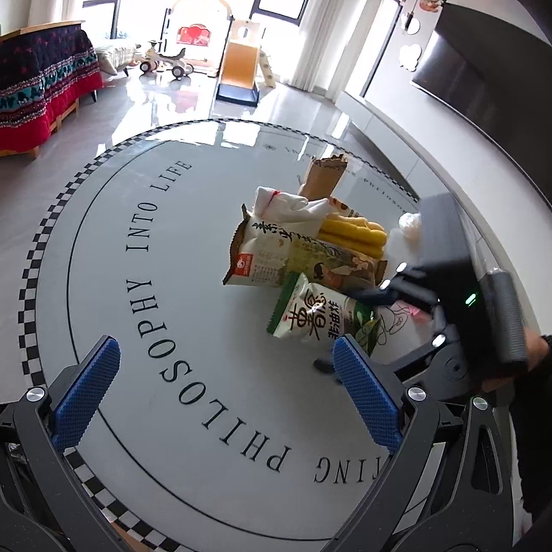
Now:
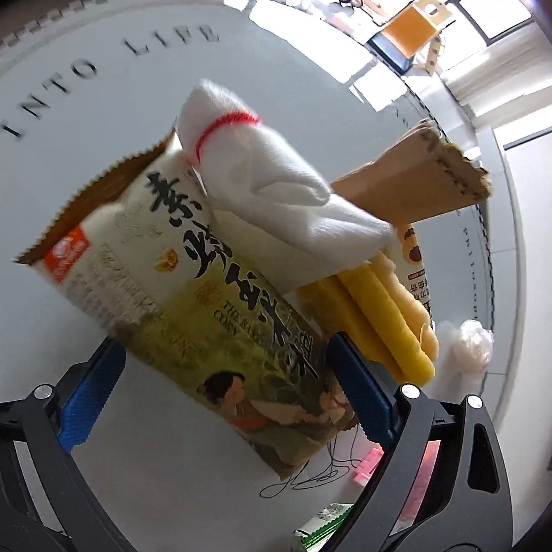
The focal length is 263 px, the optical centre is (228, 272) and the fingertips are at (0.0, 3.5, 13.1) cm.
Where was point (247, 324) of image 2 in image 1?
[312, 246]
